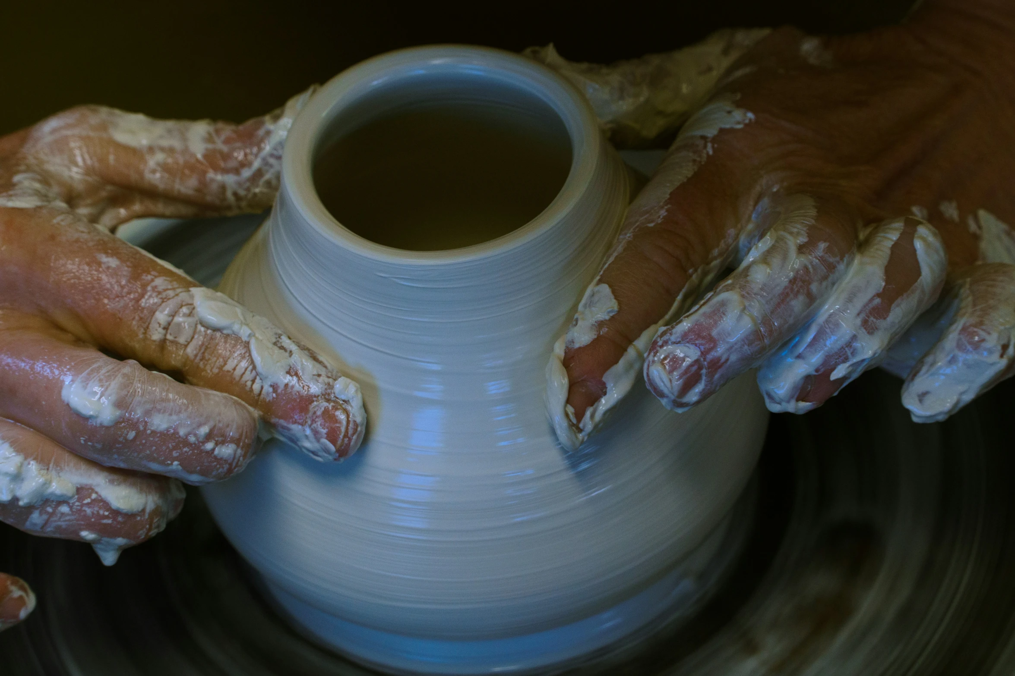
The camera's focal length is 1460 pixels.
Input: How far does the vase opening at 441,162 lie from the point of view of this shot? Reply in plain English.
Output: The vase opening at 441,162 is at a depth of 41.7 centimeters.
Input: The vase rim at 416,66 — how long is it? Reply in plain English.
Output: At its longest, the vase rim at 416,66 measures roughly 7.8 centimeters.
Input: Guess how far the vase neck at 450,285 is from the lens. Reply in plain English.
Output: The vase neck at 450,285 sits 33.8 centimeters from the camera.
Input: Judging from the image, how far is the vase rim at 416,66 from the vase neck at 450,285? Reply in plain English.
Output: The vase neck at 450,285 lies at a distance from the vase rim at 416,66 of about 7.0 centimeters.
